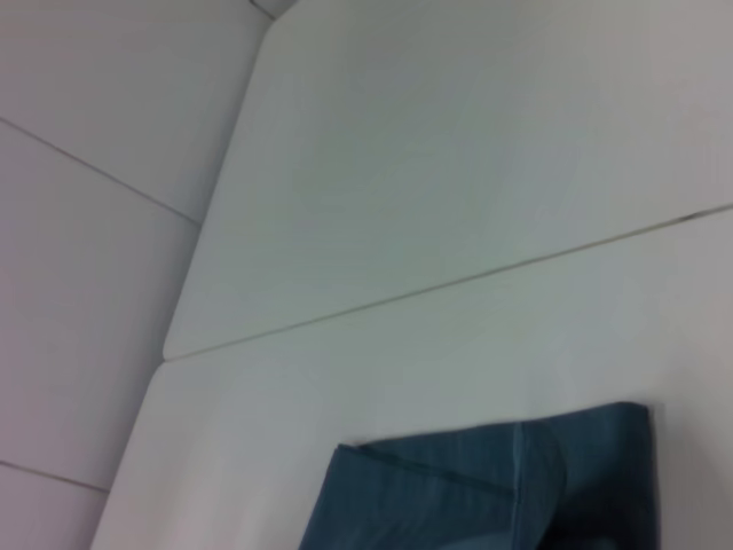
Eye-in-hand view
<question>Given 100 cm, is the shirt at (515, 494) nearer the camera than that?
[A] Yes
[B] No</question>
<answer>A</answer>
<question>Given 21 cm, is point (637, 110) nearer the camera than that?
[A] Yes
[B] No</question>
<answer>B</answer>
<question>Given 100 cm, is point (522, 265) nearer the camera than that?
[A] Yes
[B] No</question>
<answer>A</answer>
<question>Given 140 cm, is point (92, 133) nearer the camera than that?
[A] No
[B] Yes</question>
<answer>B</answer>
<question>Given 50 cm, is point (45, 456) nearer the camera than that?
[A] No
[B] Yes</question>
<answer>A</answer>
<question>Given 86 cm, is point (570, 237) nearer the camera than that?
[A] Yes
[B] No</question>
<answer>A</answer>
